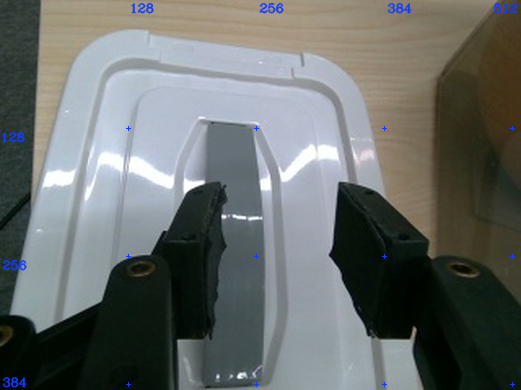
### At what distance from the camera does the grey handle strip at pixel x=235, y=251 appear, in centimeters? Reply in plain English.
The camera is 15.2 cm from the grey handle strip at pixel x=235, y=251.

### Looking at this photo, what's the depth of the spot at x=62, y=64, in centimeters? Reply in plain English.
19.2 cm, roughly.

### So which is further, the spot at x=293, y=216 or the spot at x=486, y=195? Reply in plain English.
The spot at x=486, y=195.

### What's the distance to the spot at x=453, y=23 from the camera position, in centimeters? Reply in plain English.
29.1 cm or so.

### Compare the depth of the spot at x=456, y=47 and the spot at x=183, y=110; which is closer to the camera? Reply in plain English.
Closer: the spot at x=183, y=110

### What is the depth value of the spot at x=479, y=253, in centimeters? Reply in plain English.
About 20.6 cm from the camera.

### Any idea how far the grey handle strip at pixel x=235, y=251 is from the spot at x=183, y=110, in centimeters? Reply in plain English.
It's about 8.9 cm.

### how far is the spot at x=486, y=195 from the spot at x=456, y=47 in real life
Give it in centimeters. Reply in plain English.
About 13.1 cm apart.

